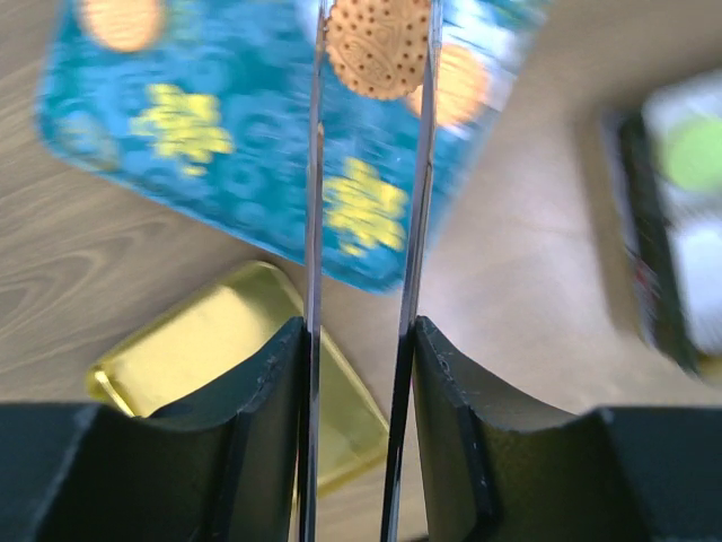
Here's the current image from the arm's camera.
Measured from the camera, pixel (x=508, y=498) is 2.3 in away.
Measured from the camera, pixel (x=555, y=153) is 11.2 in away.
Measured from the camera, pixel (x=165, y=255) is 12.1 in away.
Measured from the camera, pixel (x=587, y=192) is 11.3 in away.
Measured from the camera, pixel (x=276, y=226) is 11.7 in away.
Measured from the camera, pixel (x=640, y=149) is 9.5 in away.
